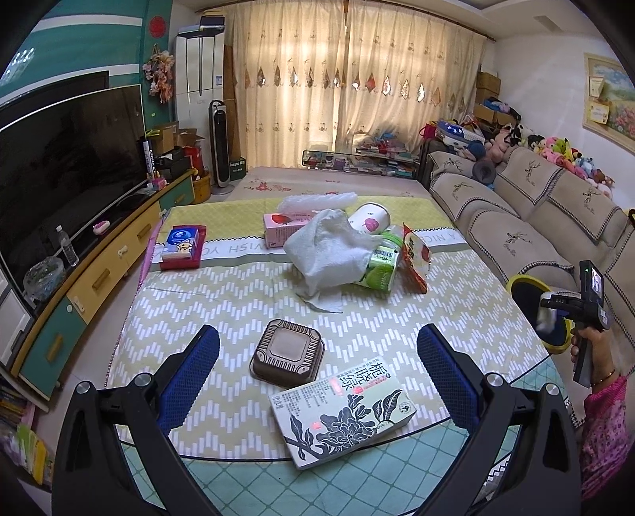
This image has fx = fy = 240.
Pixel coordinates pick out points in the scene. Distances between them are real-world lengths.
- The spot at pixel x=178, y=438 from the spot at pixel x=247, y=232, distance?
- 35.0cm
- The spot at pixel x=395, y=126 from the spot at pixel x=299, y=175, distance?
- 134.7cm
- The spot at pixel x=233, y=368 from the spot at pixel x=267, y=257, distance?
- 18.8cm
